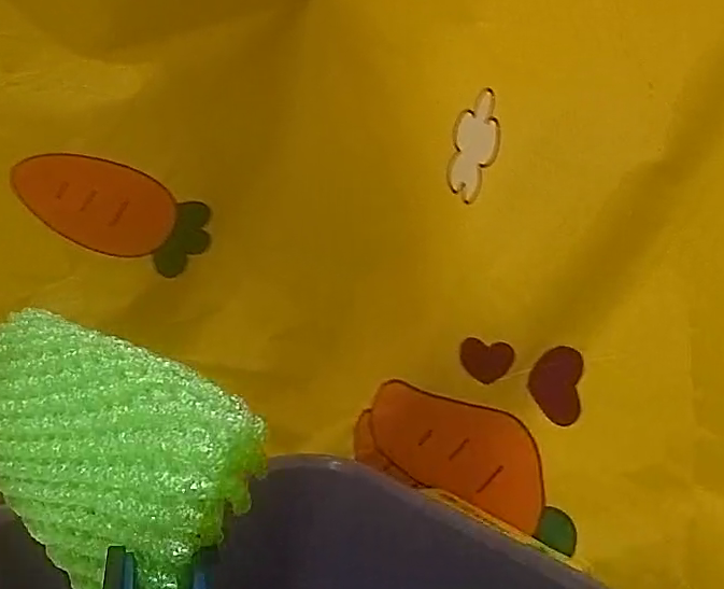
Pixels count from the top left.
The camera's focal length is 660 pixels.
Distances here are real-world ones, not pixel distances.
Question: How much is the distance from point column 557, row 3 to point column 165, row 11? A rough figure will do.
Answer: 12 inches.

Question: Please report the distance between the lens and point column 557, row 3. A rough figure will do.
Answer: 14 inches.

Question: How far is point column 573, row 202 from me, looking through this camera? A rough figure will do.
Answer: 14 inches.

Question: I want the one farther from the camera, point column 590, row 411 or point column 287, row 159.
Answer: Point column 287, row 159.

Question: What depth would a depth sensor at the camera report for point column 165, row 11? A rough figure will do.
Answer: 19 inches.

